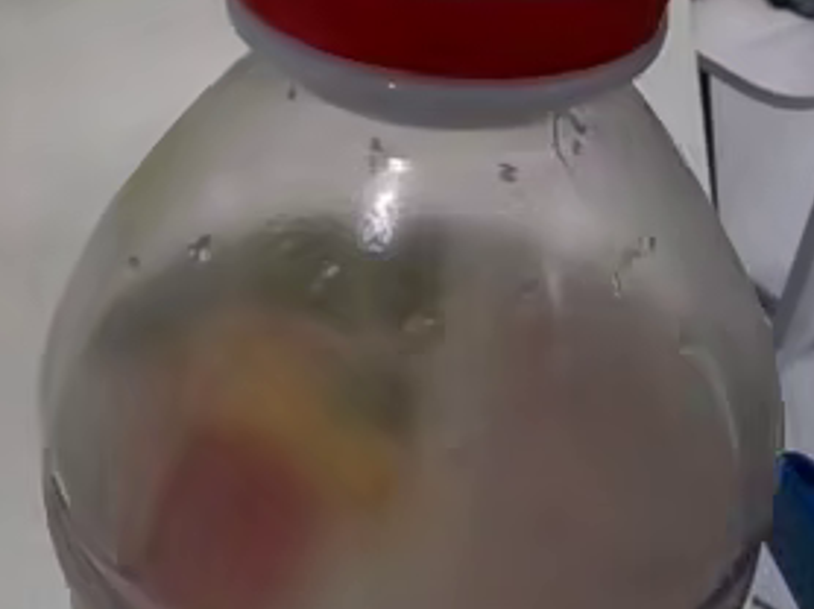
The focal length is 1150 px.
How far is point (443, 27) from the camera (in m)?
0.074
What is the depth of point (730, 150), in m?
1.917
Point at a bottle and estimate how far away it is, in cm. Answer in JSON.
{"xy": [396, 469], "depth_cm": 8.2}
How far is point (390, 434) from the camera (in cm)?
8.1
